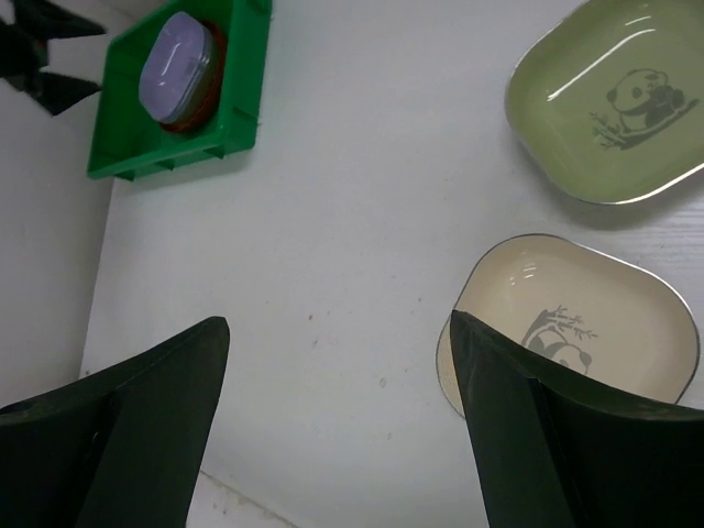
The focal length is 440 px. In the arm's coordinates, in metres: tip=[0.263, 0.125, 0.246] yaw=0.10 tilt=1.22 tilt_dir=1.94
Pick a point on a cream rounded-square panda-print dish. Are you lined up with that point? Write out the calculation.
Cream rounded-square panda-print dish: pixel (587, 310)
Spot straight below the gripper: (528, 353)
Error right in the image ≈ 0.045 m
Error up in the image ≈ 0.027 m
Image right, in the arm's axes = (cos(yaw), sin(yaw)) = (cos(0.10), sin(0.10)) = (0.995, 0.100)
Image up, in the arm's axes = (-sin(yaw), cos(yaw)) = (-0.100, 0.995)
Move = error right · image right + error up · image up = 0.045 · (0.995, 0.100) + 0.027 · (-0.100, 0.995) = (0.042, 0.031) m
Goal = tip + move = (0.263, 0.125) + (0.042, 0.031) = (0.305, 0.156) m
Length of the move = √(0.042² + 0.031²) = 0.052 m
Lined up (within 0.02 m)? 0.052 ≥ 0.02, so no
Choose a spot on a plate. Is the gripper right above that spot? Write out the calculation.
Plate: pixel (605, 96)
Spot straight below the gripper: (528, 353)
Error right in the image ≈ 0.078 m
Error up in the image ≈ 0.179 m
Image right, in the arm's axes = (cos(yaw), sin(yaw)) = (cos(0.10), sin(0.10)) = (0.995, 0.100)
Image up, in the arm's axes = (-sin(yaw), cos(yaw)) = (-0.100, 0.995)
Move = error right · image right + error up · image up = 0.078 · (0.995, 0.100) + 0.179 · (-0.100, 0.995) = (0.060, 0.186) m
Goal = tip + move = (0.263, 0.125) + (0.060, 0.186) = (0.323, 0.311) m
Length of the move = √(0.060² + 0.186²) = 0.195 m
Lined up (within 0.02 m)? 0.195 ≥ 0.02, so no
